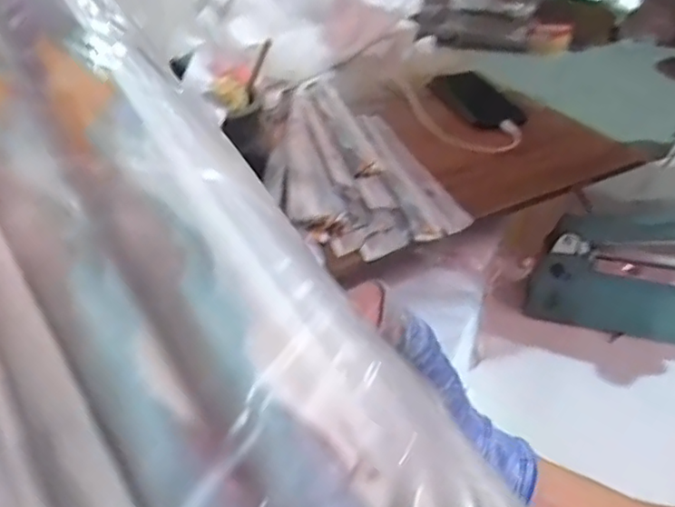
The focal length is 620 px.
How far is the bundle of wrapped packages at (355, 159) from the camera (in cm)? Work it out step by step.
Edge pixels: (299, 88), (438, 239)
Real size ≈ 24.5 cm
Apparent size = sqrt((438 - 299)^2 + (239 - 88)^2) = 205 px
Depth = focal length * real size / apparent size = 620 * 24.5 / 205 = 74.1 cm
